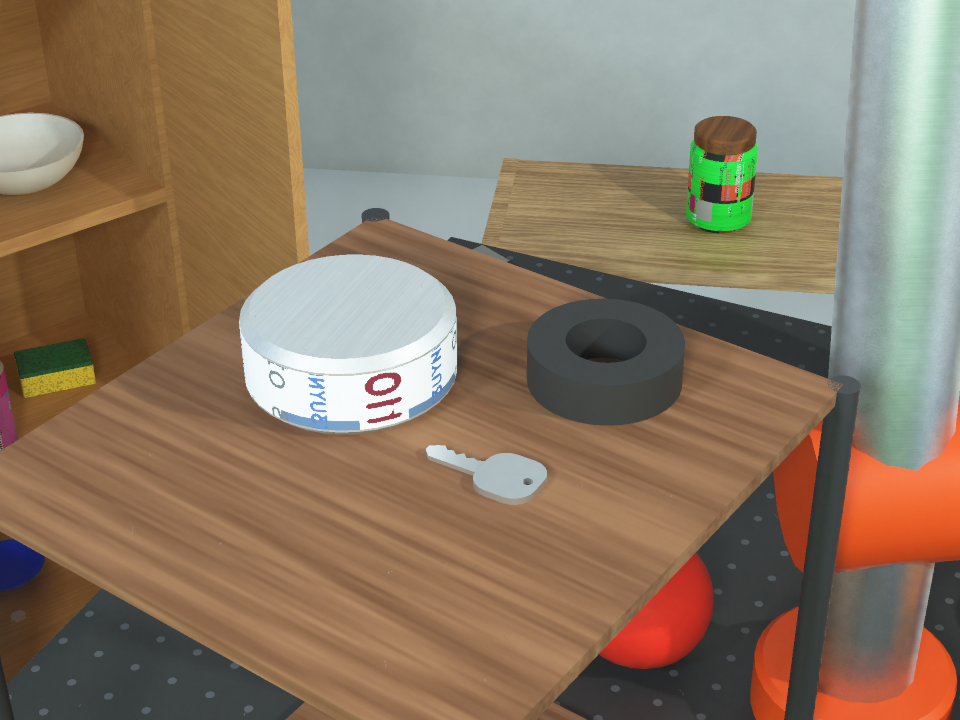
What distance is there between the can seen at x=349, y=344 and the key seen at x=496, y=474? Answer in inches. 2.9 inches
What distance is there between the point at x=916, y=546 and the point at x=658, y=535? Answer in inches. 9.0 inches
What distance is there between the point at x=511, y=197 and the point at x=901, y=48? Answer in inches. 42.8 inches
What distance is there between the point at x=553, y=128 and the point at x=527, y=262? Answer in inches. 78.3 inches
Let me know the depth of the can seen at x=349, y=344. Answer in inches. 25.3 inches
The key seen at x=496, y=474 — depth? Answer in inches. 24.7 inches
